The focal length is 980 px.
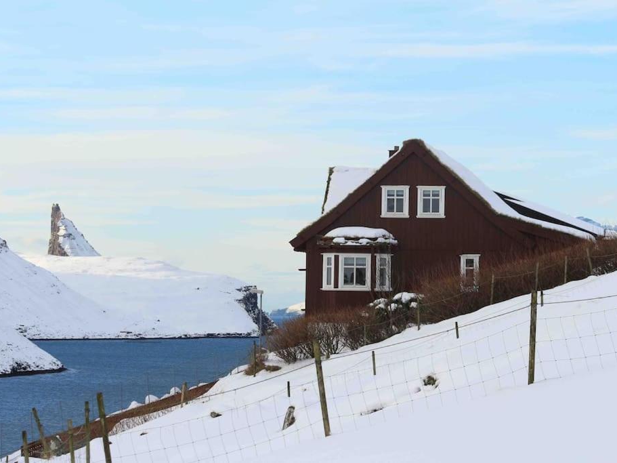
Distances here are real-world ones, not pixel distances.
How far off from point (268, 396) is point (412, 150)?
52.2 ft

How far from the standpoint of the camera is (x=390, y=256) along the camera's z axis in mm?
42393

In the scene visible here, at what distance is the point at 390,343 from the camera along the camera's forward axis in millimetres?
34495

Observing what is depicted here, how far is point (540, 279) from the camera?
36.5m

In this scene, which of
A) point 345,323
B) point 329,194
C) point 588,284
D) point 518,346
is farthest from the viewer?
point 329,194

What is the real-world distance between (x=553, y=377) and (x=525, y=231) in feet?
79.6

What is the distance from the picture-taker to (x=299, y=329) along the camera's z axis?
3898cm

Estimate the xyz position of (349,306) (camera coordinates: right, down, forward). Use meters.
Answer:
(1.73, 3.20, 41.61)

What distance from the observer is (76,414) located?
57.2 metres

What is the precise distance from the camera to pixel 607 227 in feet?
145

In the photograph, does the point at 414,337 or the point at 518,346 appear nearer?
the point at 518,346

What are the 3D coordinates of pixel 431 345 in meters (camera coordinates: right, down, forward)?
(3.69, 3.43, 29.39)

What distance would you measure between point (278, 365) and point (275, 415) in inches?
440

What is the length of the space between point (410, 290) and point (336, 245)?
154 inches

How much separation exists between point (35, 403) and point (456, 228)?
127 feet

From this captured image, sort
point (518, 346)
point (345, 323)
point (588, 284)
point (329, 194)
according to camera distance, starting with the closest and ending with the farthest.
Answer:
1. point (518, 346)
2. point (588, 284)
3. point (345, 323)
4. point (329, 194)

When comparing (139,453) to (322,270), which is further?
(322,270)

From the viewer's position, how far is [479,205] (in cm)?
4265

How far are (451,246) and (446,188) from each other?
2572mm

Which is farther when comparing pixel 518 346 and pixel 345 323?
pixel 345 323

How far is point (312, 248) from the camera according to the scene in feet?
143

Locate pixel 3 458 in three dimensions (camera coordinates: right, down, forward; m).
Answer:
(-11.43, 8.51, 36.81)

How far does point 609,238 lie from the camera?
123 ft
